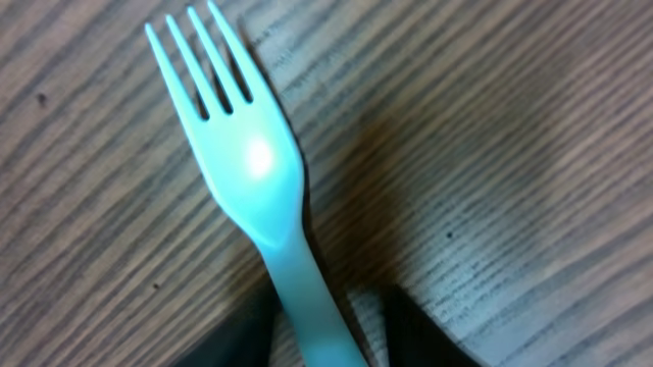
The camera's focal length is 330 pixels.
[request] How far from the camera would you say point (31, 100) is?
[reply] ~9 cm
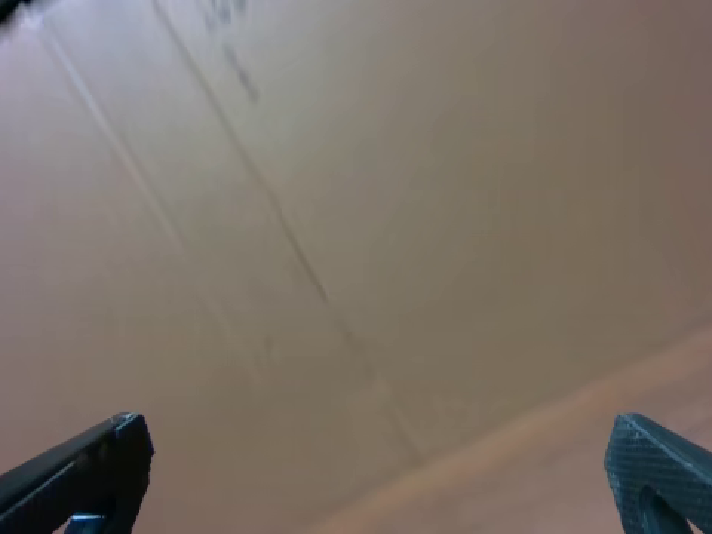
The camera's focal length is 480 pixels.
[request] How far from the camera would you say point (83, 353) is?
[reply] ~68 cm
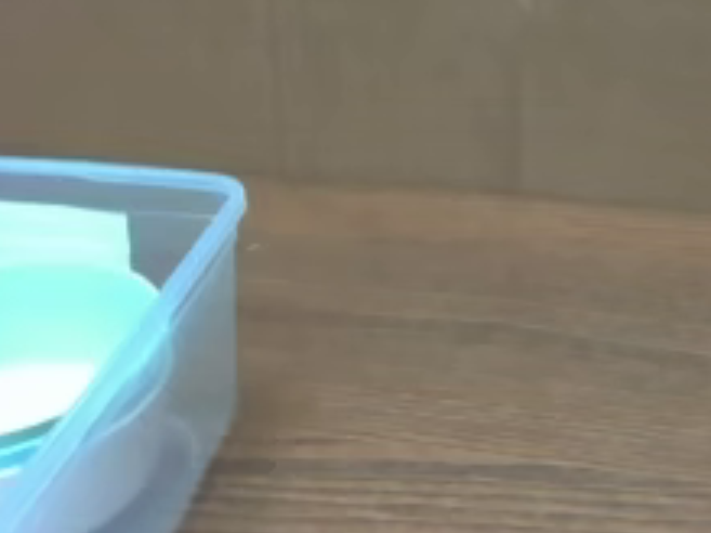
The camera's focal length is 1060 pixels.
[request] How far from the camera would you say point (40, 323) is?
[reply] ~44 cm
